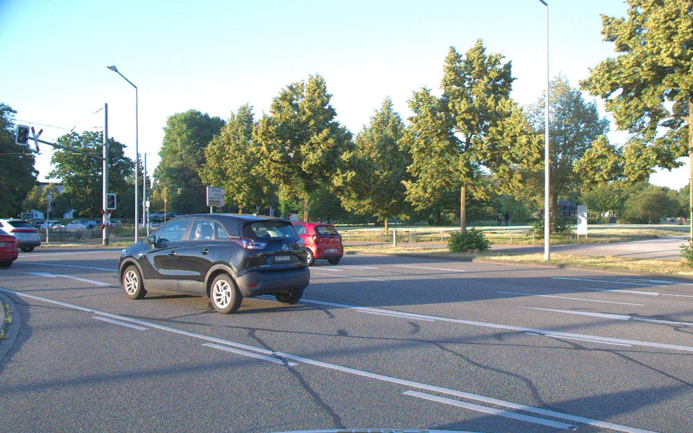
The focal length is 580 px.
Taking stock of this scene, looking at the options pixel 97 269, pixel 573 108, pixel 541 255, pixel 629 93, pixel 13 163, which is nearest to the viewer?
pixel 97 269

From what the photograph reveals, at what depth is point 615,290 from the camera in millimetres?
13626

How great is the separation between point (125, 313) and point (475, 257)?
16746 millimetres

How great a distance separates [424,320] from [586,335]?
7.68 ft

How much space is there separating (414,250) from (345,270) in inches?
475

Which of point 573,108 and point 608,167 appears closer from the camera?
point 608,167

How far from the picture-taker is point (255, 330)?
8.05 m

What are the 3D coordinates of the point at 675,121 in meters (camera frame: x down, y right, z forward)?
(-3.18, 11.76, 21.17)

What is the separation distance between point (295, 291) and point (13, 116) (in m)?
60.3

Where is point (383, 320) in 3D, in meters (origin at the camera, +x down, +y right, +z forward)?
(1.60, 0.48, 9.07)

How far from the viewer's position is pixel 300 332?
25.9 feet

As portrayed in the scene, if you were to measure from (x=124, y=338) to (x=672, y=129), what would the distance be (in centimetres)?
1960

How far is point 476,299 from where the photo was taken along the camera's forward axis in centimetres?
1167

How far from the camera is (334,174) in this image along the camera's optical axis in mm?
32592

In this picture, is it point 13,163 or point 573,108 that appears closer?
point 573,108

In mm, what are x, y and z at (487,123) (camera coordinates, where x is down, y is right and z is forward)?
(-3808, 6084, 26140)

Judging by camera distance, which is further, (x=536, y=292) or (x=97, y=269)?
(x=97, y=269)

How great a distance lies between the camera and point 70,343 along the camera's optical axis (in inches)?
280

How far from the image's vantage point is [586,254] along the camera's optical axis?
2488 cm

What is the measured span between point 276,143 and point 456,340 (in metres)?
25.2

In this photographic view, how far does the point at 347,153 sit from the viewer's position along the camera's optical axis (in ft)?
104

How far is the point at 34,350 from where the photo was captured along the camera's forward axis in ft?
21.9

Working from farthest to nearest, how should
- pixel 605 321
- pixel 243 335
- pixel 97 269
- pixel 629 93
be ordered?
pixel 629 93 > pixel 97 269 > pixel 605 321 > pixel 243 335
